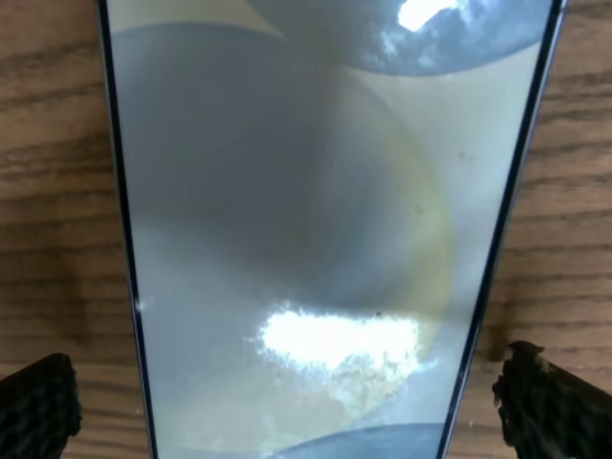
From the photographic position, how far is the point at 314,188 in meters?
0.082

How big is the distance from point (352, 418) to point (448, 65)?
81 mm

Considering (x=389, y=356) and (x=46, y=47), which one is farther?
(x=389, y=356)

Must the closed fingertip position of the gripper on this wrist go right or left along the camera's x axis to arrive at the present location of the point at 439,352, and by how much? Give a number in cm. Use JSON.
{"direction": "right", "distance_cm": 3.8}

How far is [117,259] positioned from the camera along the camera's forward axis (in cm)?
9.2

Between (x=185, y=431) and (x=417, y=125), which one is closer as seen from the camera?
(x=417, y=125)

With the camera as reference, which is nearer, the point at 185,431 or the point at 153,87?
the point at 153,87

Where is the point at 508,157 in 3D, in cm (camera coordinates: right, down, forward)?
(3.9, -1.4, 8.3)

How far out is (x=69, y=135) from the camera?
0.267 feet

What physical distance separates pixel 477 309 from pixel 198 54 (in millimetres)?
78

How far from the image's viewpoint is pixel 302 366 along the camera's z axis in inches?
3.76

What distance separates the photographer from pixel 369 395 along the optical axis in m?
0.099

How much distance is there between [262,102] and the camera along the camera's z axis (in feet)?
0.250

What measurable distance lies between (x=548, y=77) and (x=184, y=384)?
0.101 metres

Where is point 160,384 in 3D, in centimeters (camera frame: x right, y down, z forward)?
(-3.5, 3.7, 9.8)

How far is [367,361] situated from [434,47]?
66 millimetres

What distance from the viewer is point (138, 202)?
0.269ft

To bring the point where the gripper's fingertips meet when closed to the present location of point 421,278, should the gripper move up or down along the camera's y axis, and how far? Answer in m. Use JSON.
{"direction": "up", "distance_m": 0.024}

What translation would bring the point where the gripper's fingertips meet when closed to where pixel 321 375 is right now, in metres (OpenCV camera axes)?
(0.011, 0.000, 0.002)

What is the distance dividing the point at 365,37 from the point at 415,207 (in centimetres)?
3.3

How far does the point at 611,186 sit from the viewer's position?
0.089 metres

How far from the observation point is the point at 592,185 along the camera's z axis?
0.088 m

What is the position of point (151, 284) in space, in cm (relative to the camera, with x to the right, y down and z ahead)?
(-3.4, 1.2, 8.8)

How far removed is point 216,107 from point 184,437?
0.273ft

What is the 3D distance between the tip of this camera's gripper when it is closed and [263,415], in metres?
0.013
